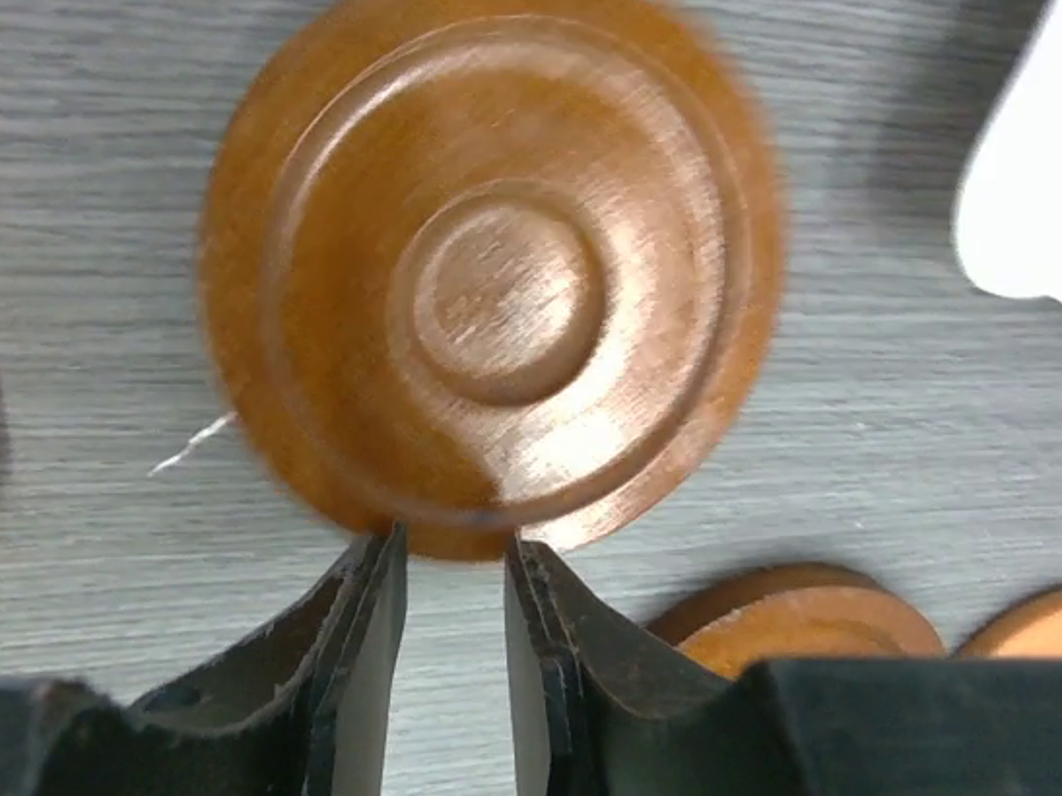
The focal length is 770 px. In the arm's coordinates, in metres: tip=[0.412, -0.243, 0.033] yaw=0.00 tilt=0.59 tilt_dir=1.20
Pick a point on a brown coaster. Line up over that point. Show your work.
Brown coaster: pixel (492, 230)
Going straight down, the gripper lands at: (443, 538)
Gap right in the image ≈ 0.009 m
Gap up in the image ≈ 0.060 m
Image right, in the arm's axes = (cos(yaw), sin(yaw)) = (cos(0.00), sin(0.00)) = (1.000, 0.000)
Image up, in the arm's axes = (-sin(yaw), cos(yaw)) = (0.000, 1.000)
Move = gap right × image right + gap up × image up = 0.009 × (1.000, 0.000) + 0.060 × (0.000, 1.000) = (0.009, 0.060) m
Goal = tip + move = (0.412, -0.243) + (0.009, 0.060) = (0.421, -0.183) m
Length of the move = √(0.009² + 0.060²) = 0.061 m
Lined up before moving (within 0.02 m)? 0.061 ≥ 0.02, so no
